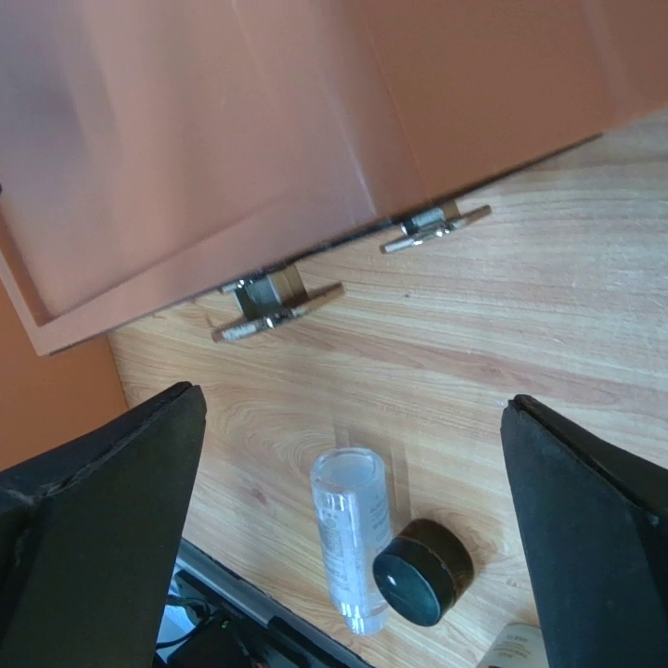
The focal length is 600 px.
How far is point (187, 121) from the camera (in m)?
0.10
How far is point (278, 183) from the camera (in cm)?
8.5
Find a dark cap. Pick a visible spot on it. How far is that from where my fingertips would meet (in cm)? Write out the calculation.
Where the fingertips would meet: at (349, 401), depth ≈ 14.9 cm
Dark cap: at (423, 569), depth ≈ 30.1 cm
Forward = object depth − fingertip depth = 30.1 − 14.9 = 15.2 cm
Right of the fingertips ≈ 3.7 cm
Down from the fingertips ≈ 10.3 cm
Straight-line distance = √(forward² + right² + down²) = √(15.2² + 3.7² + 10.3²) = 18.7 cm
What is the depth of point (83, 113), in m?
0.12
